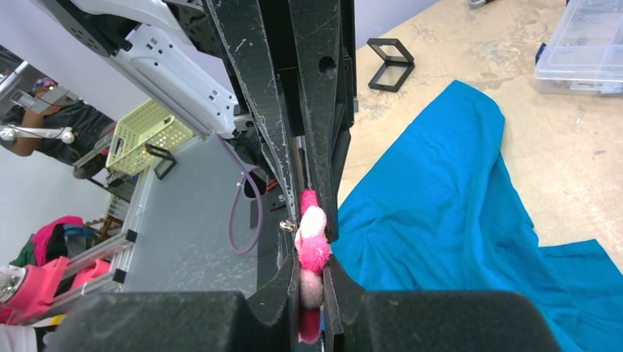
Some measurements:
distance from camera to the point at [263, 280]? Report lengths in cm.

52.9 cm

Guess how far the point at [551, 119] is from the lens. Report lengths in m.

0.423 m

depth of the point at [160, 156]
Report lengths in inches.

36.0 in

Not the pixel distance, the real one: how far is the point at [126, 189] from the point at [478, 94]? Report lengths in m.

1.261 m

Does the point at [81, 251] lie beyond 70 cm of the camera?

Yes

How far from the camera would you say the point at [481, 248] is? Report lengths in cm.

32.9 cm

